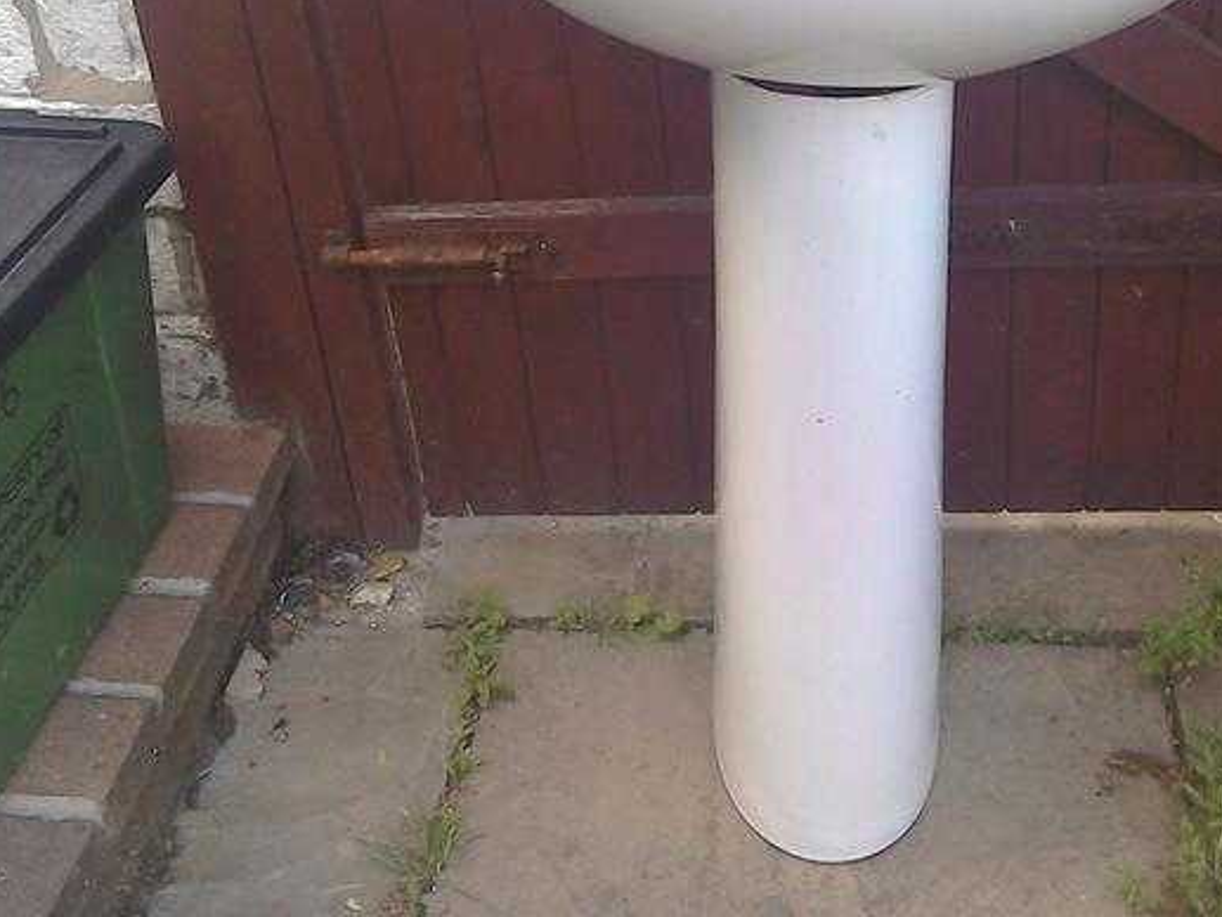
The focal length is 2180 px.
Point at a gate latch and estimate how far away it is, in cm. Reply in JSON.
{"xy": [436, 258], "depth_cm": 207.2}
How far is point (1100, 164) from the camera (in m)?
2.030
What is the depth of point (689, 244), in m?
2.074
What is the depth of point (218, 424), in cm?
218.4
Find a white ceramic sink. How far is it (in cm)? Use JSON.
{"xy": [842, 98], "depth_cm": 156.3}
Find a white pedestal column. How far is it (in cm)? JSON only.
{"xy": [828, 459], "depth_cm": 170.0}
